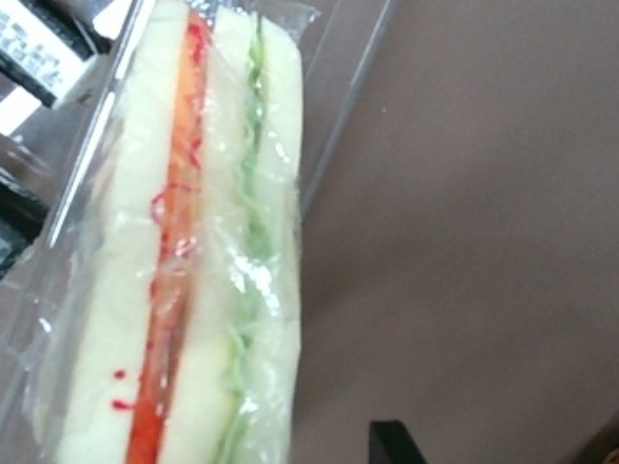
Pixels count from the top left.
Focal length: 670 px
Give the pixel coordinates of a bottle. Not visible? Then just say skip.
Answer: skip
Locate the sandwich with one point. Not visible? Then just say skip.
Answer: x=187, y=300
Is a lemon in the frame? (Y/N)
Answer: N
